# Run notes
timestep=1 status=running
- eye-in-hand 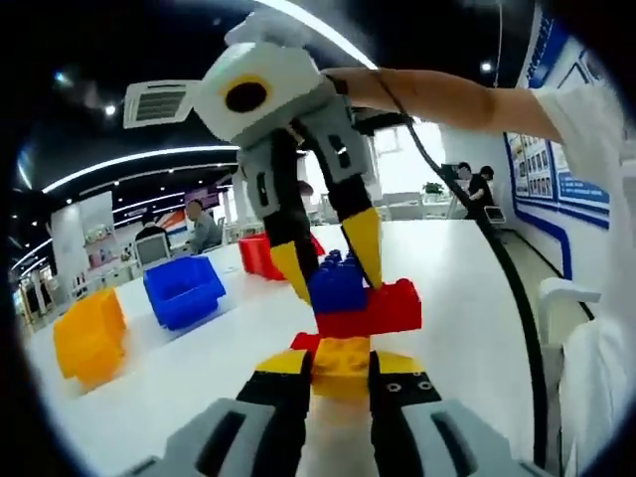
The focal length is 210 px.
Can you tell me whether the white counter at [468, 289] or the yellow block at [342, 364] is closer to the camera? The yellow block
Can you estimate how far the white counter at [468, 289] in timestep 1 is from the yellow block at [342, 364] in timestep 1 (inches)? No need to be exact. About 8 inches
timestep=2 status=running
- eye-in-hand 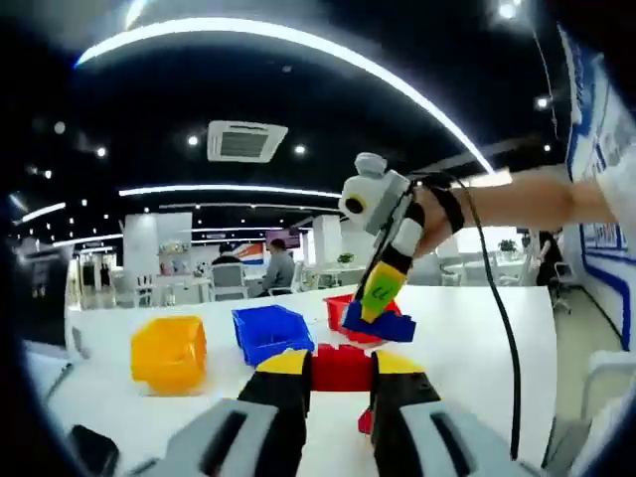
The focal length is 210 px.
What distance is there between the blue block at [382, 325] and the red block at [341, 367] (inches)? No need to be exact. About 3 inches
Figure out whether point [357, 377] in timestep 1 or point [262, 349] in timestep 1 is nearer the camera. Point [357, 377] in timestep 1
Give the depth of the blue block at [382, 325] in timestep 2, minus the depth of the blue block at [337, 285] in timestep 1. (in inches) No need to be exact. 2 inches
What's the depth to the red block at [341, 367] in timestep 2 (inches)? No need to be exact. About 4 inches
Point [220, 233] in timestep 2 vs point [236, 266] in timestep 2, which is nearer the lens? Point [236, 266] in timestep 2
